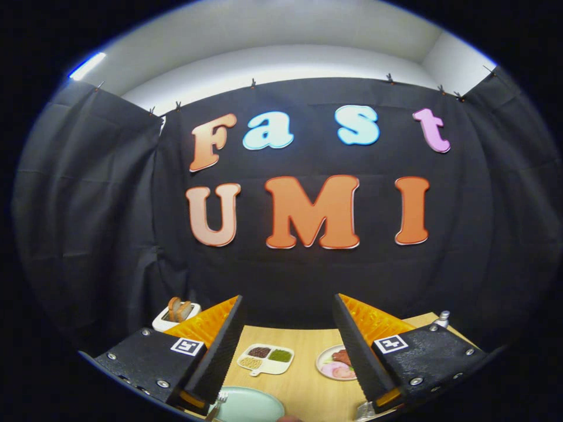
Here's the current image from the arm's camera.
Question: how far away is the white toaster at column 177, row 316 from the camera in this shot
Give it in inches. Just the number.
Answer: 16.9

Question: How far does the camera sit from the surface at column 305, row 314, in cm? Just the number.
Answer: 73.5

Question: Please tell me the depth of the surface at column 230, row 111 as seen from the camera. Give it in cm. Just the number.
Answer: 85.8

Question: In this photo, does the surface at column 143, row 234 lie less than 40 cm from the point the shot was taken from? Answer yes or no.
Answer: no

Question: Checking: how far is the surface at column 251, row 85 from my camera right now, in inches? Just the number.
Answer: 33.9

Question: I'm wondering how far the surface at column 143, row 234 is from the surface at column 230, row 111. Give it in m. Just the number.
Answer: 0.894

